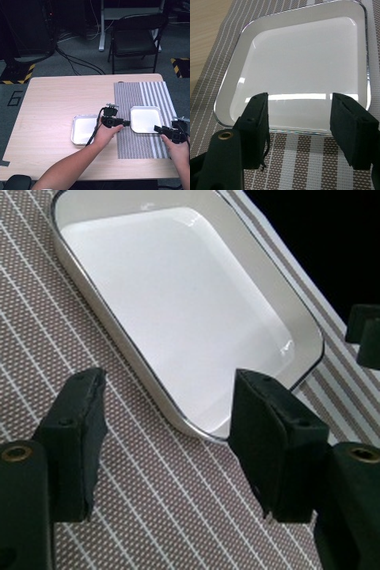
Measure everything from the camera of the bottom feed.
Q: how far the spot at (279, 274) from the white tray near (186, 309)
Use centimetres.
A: 9.5 cm
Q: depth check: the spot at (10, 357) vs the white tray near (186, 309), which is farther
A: The white tray near (186, 309)
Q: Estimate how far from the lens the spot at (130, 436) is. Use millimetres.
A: 152 mm
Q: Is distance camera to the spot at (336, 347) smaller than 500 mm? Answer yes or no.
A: Yes
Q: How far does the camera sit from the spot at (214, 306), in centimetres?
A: 22.6 cm
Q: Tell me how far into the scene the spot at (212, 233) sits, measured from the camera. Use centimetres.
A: 26.1 cm
